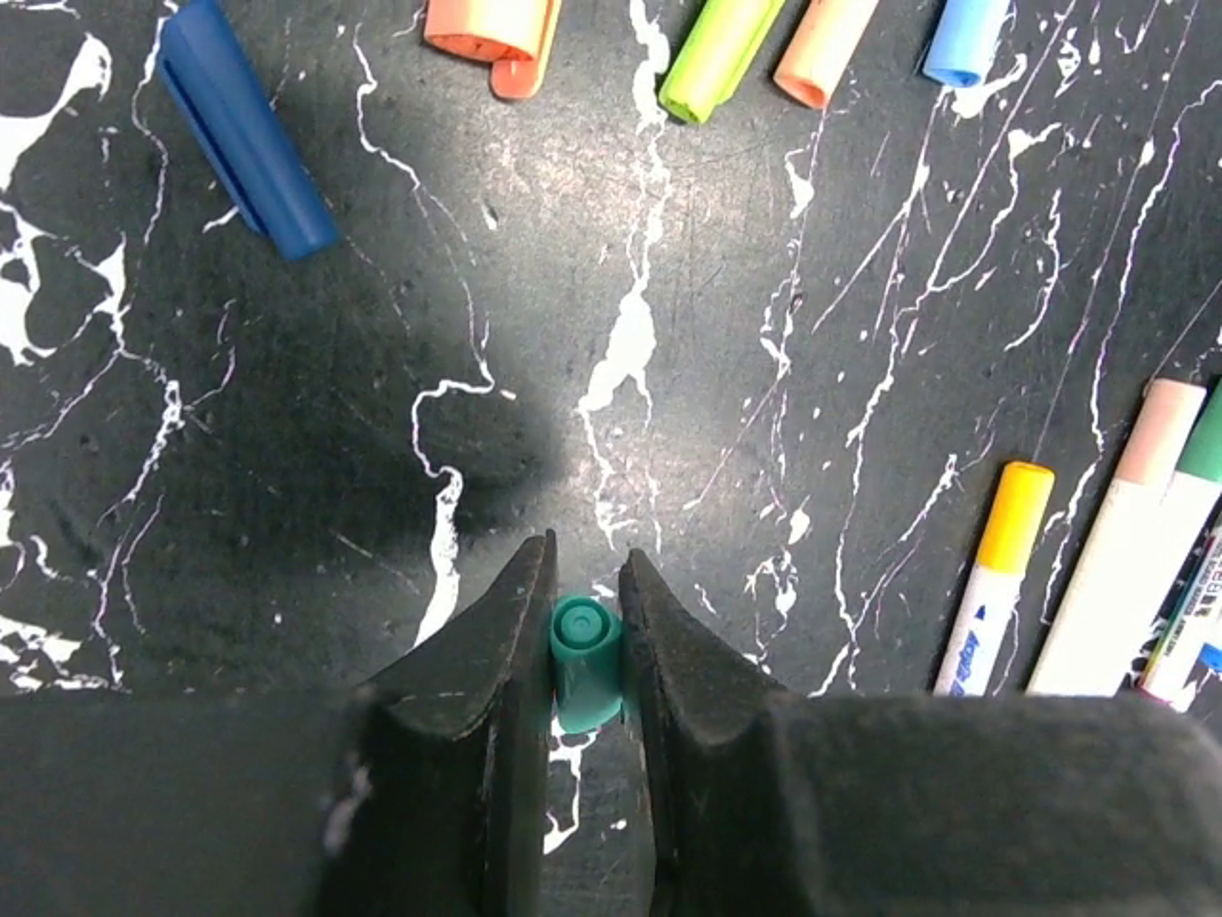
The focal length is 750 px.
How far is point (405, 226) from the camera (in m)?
0.148
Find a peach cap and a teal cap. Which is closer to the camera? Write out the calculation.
Peach cap: pixel (825, 46), depth ≈ 14.8 cm
Teal cap: pixel (587, 661), depth ≈ 12.4 cm
Comparison: 12.4 < 14.8
Closer to the camera: teal cap
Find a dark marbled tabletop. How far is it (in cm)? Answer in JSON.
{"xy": [384, 383], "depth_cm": 15.7}
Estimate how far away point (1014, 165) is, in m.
0.178
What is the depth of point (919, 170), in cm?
17.2
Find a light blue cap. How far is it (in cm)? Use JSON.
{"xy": [965, 35], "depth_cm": 15.6}
